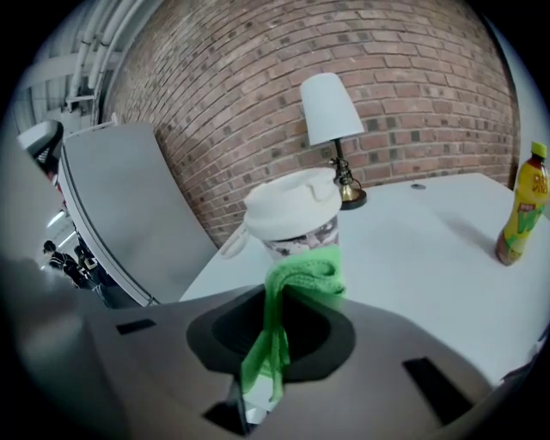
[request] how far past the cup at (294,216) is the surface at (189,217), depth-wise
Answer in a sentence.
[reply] It's 62.4 centimeters farther away.
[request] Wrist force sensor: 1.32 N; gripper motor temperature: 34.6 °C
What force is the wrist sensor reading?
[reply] 1.32 N
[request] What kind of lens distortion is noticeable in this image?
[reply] Fisheye distortion with dark corners
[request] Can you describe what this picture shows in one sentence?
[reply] A wide-angle gripper view shows a green cloth in front of a white-lidded cup on a white table, with a lamp, a yellow bottle and a brick wall beyond.
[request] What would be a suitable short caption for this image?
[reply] Gripper with green cloth at a white table
